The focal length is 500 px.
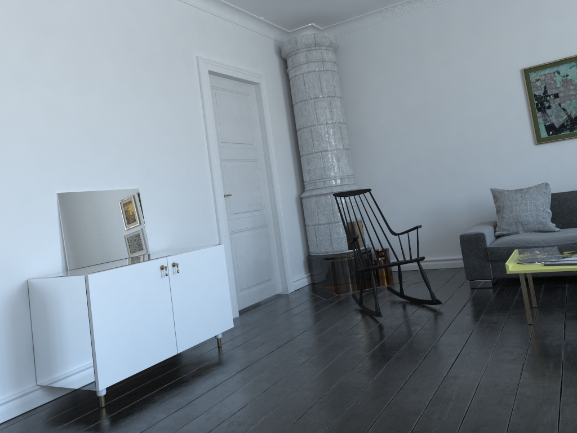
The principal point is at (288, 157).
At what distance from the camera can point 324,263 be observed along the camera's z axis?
5.59m

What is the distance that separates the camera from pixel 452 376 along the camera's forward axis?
2.47m

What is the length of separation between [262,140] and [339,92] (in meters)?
1.14

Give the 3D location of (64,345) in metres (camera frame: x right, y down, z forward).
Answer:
(-1.26, 1.05, 2.78)

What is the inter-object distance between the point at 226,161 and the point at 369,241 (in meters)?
2.19

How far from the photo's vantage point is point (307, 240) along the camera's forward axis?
6.00 metres

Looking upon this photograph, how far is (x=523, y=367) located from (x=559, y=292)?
5.36 ft

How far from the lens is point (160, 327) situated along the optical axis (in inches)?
121

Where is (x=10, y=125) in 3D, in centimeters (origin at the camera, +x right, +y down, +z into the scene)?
(-170, -20, 304)

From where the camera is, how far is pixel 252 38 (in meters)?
5.68

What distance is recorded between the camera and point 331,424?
214 cm

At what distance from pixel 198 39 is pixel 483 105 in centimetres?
313

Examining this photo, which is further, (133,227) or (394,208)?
(394,208)

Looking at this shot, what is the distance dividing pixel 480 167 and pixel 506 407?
12.1 ft

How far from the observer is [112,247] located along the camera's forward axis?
11.4ft

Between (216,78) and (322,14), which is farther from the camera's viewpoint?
(322,14)

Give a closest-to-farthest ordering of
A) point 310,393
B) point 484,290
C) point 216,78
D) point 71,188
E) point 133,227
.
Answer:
point 310,393 < point 71,188 < point 133,227 < point 484,290 < point 216,78

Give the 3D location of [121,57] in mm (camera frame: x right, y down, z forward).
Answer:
(-1316, -791, 3921)

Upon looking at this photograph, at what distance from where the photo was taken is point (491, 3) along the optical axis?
5408mm

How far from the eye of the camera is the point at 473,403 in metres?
2.15

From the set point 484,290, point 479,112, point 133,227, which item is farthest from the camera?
point 479,112

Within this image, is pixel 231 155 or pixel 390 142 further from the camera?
pixel 390 142

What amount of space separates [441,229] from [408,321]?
7.38 feet
